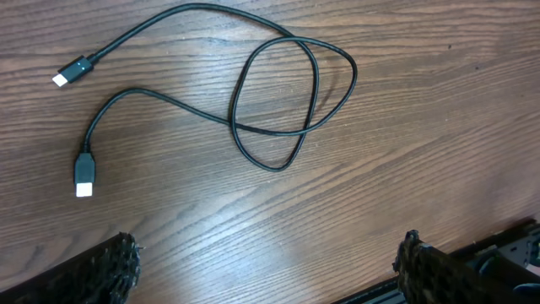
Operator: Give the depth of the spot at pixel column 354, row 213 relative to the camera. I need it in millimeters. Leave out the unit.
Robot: 359
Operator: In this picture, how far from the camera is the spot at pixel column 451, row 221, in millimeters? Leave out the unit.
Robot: 425
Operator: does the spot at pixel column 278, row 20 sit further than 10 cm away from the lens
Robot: yes
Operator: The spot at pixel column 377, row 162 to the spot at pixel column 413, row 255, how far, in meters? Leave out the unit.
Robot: 0.276
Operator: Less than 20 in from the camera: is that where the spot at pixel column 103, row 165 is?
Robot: yes
